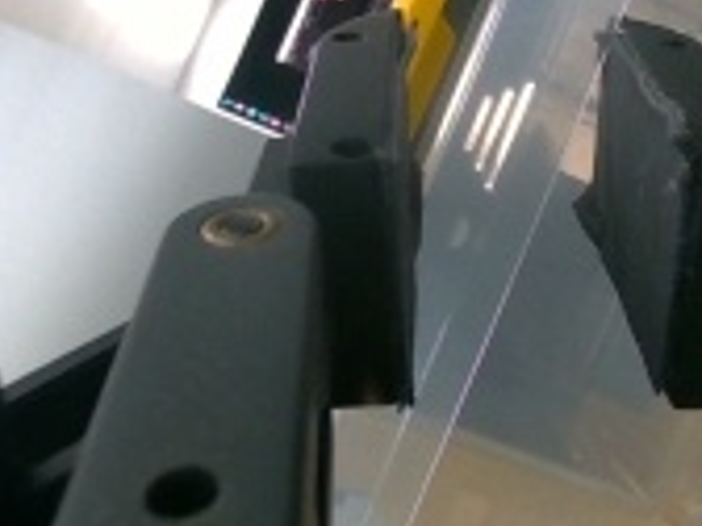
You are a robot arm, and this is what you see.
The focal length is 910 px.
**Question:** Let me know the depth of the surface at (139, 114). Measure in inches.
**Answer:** It's 61.4 in away.

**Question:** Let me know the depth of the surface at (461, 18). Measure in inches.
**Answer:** It's 6.9 in away.

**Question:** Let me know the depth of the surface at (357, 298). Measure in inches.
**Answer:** It's 3.3 in away.

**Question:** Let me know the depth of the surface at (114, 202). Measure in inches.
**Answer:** It's 61.2 in away.

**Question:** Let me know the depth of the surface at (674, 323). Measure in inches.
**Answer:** It's 3.3 in away.

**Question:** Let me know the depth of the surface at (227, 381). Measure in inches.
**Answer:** It's 2.3 in away.

